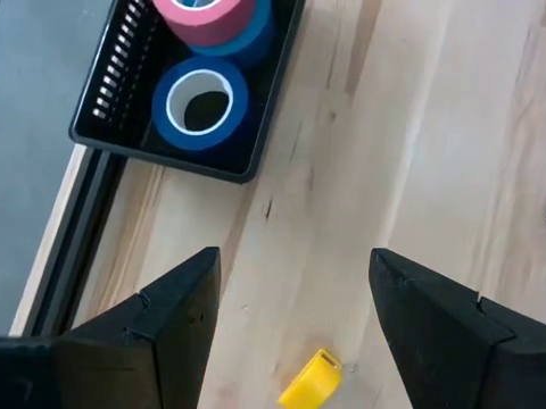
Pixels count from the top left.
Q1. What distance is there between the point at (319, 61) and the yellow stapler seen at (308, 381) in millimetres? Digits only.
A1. 199

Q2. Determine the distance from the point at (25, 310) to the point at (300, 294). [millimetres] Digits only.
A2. 183

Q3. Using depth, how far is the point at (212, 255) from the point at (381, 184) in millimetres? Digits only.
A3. 157

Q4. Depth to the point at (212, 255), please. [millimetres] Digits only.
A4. 101

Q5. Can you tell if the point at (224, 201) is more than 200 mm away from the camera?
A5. yes

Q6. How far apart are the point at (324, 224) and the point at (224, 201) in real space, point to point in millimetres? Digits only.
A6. 67

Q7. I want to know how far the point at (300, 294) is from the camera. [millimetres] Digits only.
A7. 227

